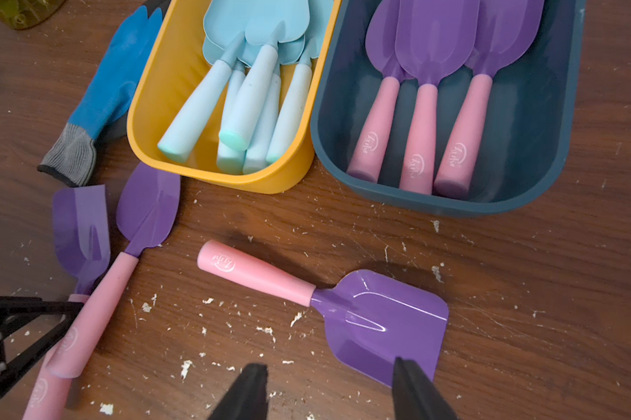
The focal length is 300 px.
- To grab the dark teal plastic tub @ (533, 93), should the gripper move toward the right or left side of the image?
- right
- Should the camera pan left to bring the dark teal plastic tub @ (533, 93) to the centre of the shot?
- no
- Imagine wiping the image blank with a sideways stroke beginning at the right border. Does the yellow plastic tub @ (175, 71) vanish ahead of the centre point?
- no
